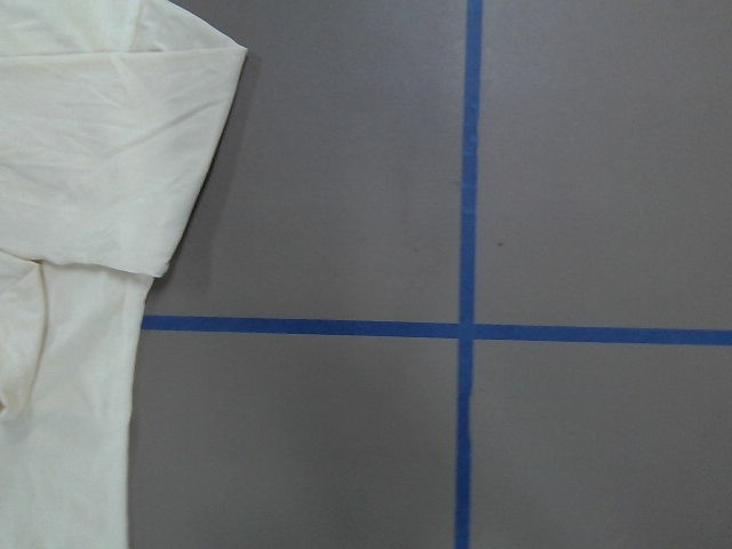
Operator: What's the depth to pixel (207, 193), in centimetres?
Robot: 34.7cm
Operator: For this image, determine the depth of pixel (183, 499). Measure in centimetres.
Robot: 35.0cm
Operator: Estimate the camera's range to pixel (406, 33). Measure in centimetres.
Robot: 33.9cm
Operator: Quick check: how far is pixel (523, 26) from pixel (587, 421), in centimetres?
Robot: 25.4cm
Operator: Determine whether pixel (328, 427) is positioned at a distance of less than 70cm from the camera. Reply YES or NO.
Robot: YES
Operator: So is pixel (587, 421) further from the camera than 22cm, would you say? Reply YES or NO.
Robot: YES
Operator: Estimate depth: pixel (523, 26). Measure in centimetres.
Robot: 33.5cm
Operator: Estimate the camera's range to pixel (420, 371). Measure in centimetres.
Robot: 34.2cm
